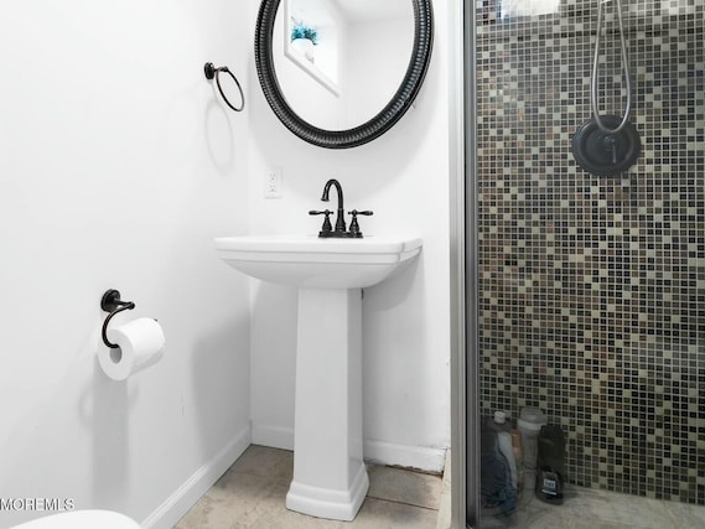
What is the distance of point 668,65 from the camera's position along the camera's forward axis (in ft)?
3.33

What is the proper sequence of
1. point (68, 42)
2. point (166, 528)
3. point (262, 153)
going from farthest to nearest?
point (262, 153) > point (166, 528) > point (68, 42)

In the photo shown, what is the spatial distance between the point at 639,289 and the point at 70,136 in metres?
1.43

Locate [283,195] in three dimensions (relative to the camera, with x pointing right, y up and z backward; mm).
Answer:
(-291, 291, -1791)

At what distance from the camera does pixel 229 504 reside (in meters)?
1.43

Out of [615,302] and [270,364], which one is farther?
[270,364]

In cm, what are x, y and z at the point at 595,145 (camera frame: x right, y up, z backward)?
(60, 29, -107)

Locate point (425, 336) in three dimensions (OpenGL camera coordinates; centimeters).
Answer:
(28, -28, -166)

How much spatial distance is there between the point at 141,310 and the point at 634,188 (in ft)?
4.45

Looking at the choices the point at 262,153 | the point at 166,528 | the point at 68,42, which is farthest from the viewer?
the point at 262,153

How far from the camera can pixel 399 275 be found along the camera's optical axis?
1.68 metres

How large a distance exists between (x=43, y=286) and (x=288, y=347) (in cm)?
101

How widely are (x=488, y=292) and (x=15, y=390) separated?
114 centimetres

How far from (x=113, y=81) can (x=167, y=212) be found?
39 cm

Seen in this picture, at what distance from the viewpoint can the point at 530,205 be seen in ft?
3.71

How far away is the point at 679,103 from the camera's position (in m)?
1.01

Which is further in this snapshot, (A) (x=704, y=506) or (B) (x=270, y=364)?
(B) (x=270, y=364)

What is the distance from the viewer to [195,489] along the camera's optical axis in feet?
4.72

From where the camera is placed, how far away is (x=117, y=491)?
1142 millimetres

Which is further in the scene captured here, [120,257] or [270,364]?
[270,364]

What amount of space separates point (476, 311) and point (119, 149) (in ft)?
3.52

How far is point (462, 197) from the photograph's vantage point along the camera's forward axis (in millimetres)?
1190

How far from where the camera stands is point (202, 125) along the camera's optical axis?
1510mm
